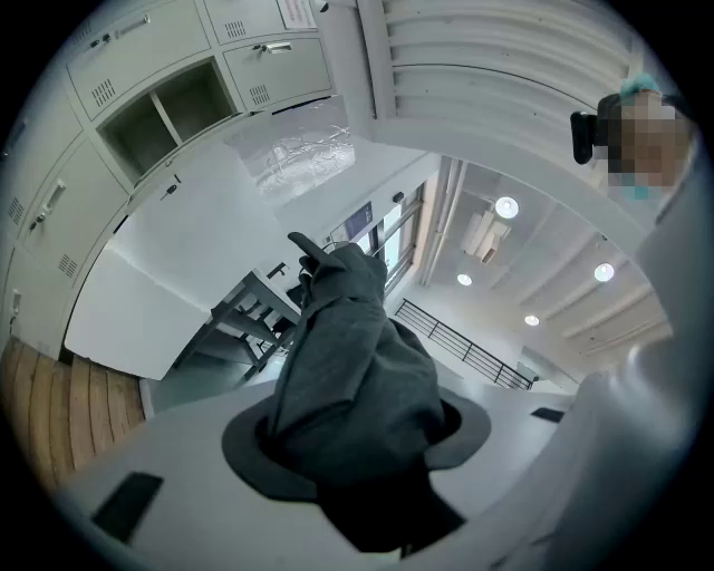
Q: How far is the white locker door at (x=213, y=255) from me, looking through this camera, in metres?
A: Roughly 0.500 metres.
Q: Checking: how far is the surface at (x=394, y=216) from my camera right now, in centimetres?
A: Roughly 311.2 centimetres.
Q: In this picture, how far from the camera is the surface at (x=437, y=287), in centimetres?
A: Roughly 630.9 centimetres.
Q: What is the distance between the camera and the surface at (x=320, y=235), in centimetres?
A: Roughly 156.1 centimetres.
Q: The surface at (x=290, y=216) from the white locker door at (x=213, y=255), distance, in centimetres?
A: Roughly 83.7 centimetres.
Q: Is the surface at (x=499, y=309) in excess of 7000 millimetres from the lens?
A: No.
